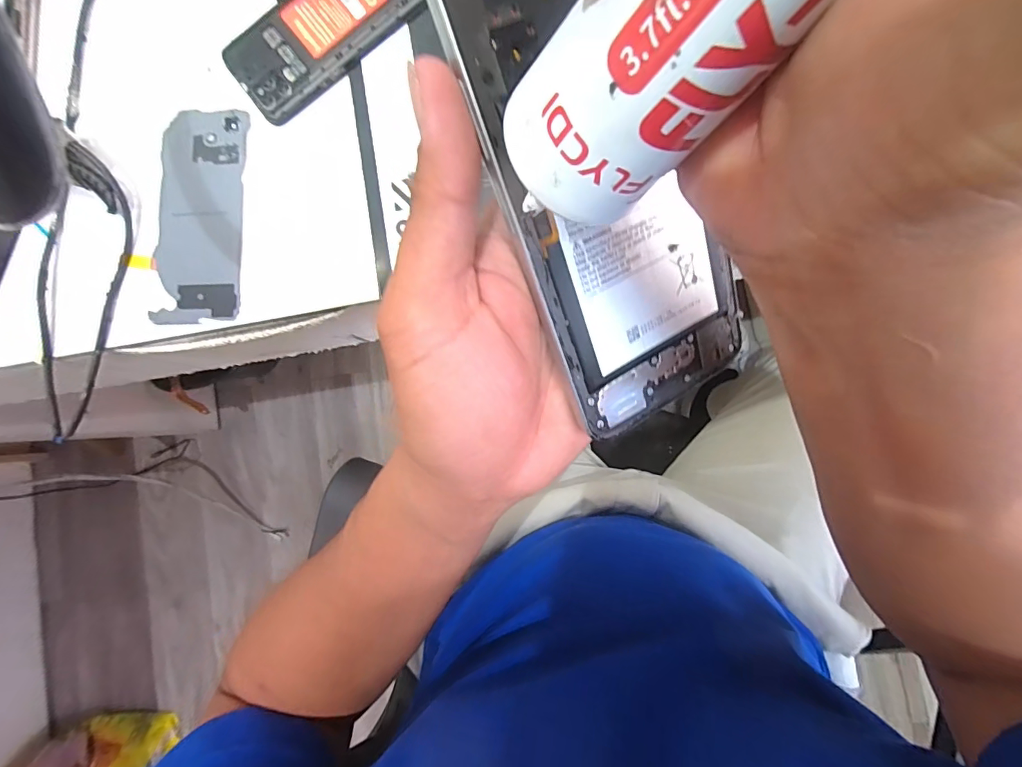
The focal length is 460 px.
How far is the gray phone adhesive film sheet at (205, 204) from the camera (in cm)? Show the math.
Endpoints: (206, 111), (192, 324)
True size ≈ 15.6 cm
Size in the image = √((206 − 192)² + (324 − 111)²) = 213 px
Depth = focal length × true size ÷ size in the image = 460 × 15.6 ÷ 213 = 33.7 cm
